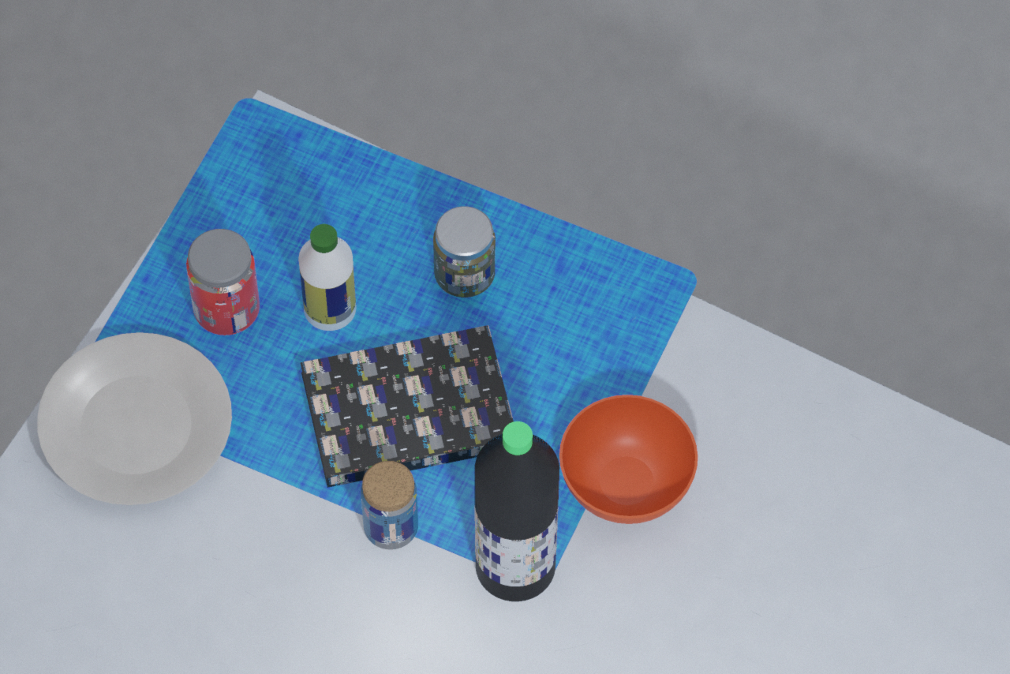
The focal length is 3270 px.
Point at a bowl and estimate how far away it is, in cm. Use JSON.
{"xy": [628, 458], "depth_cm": 362.9}
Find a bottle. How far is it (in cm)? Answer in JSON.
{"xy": [516, 514], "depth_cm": 335.8}
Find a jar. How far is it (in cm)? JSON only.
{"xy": [222, 282], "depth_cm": 360.3}
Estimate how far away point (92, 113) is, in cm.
459.4
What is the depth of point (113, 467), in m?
3.62
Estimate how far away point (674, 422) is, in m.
3.60
